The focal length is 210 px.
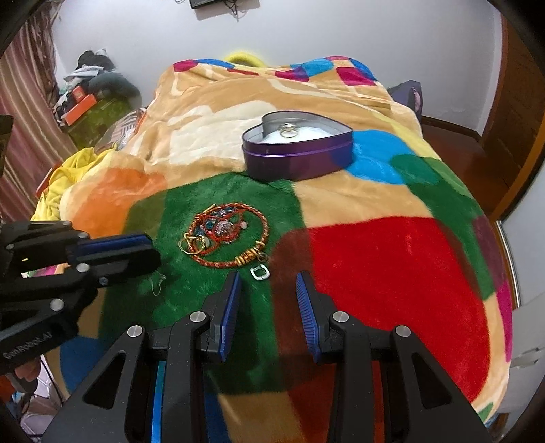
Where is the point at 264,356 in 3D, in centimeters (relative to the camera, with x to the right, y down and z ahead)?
(-0.1, 6.8, 9.4)

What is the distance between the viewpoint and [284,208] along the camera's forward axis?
155mm

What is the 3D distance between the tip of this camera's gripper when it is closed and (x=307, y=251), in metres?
0.032

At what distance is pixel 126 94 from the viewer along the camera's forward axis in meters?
1.212

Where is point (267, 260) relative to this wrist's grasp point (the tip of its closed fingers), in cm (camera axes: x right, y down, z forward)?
(0.0, -1.4, 0.3)

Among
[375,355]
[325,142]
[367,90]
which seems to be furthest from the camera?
[367,90]

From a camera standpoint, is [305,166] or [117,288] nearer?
[117,288]

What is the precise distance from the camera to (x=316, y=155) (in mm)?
159

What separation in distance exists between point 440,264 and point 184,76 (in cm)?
76.0

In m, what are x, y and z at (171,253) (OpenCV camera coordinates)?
(-0.069, 0.021, 0.142)

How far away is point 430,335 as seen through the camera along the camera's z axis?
80 mm

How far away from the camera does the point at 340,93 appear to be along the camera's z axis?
456 millimetres

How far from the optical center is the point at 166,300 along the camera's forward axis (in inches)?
4.62

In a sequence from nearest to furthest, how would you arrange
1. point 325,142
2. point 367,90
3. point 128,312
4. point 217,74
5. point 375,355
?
point 375,355
point 128,312
point 325,142
point 367,90
point 217,74

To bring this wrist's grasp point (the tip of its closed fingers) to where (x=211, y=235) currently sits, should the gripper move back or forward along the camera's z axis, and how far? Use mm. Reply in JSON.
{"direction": "forward", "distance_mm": 19}

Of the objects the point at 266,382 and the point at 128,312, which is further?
the point at 128,312

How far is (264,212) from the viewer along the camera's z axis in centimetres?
15.7

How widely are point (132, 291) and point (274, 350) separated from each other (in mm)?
103

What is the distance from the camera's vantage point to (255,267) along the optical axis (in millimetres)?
130

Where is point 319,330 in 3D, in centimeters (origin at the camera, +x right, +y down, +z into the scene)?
(2.0, 4.0, 7.1)

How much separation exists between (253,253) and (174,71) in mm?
739

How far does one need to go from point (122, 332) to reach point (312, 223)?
14.9 centimetres

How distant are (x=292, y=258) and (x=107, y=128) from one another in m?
1.753

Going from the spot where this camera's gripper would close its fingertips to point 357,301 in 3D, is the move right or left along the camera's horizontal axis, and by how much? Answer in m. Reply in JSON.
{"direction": "right", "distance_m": 0.050}

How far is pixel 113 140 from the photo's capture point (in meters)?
0.846

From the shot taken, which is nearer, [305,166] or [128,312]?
[128,312]

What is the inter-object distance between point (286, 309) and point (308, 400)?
0.054 m
